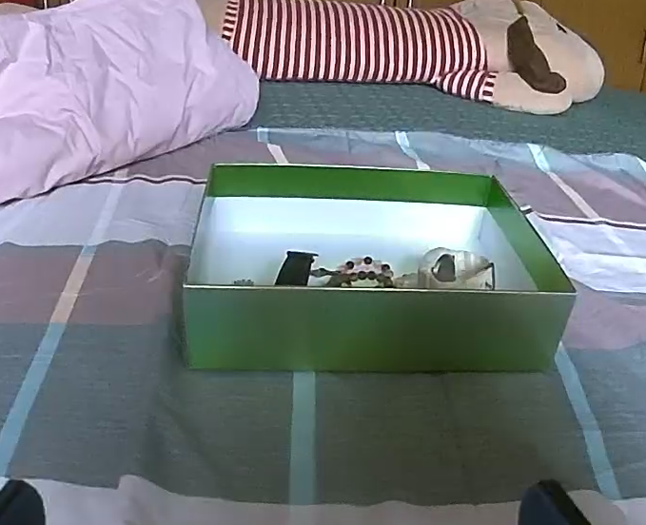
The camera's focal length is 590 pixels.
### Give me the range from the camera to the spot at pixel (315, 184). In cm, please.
54.8 cm

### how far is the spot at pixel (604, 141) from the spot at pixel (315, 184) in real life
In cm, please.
67.8 cm

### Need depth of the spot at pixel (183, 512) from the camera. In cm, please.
29.8 cm

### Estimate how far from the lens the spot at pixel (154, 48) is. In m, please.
0.714 m

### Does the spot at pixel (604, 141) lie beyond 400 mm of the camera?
yes

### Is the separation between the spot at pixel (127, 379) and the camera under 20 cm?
no

